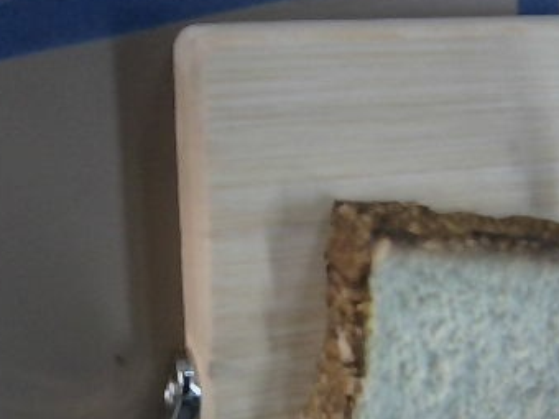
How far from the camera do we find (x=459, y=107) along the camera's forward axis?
0.143 meters

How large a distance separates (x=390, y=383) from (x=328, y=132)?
0.047 meters

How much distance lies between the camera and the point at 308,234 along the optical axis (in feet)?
0.459

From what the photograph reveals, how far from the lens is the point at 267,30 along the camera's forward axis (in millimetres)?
131

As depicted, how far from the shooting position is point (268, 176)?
13.5 cm

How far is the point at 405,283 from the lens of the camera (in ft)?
0.431

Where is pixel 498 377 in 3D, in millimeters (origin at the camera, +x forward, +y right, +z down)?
(146, 42, 32)

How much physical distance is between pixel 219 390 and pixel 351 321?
3.0 centimetres

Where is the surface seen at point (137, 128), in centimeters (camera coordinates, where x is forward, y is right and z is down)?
(14.1, -2.6, -1.5)

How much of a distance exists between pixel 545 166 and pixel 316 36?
54 mm

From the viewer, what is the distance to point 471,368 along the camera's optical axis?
143 millimetres

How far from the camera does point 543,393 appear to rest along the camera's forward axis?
151 millimetres

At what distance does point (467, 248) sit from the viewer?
0.441 ft

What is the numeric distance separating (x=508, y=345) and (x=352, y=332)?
0.106 ft

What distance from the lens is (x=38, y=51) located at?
13.3 centimetres

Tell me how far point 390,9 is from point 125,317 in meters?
0.079

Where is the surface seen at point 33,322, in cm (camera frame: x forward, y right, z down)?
(14.6, -4.7, 2.2)
